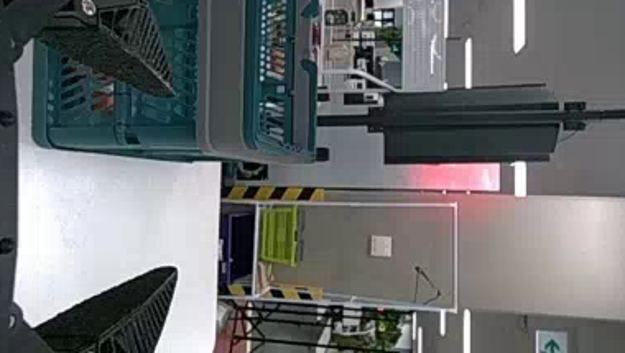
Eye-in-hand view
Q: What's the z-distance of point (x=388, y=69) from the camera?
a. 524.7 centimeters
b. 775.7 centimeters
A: b.
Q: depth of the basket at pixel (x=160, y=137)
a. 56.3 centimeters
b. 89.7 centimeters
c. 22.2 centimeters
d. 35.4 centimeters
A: d.
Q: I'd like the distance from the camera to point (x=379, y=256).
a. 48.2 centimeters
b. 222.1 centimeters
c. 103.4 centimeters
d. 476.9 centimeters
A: b.
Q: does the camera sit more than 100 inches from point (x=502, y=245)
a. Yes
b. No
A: b.
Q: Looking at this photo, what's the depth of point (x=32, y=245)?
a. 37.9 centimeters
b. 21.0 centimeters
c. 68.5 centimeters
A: a.
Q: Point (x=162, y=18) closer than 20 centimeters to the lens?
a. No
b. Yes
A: a.
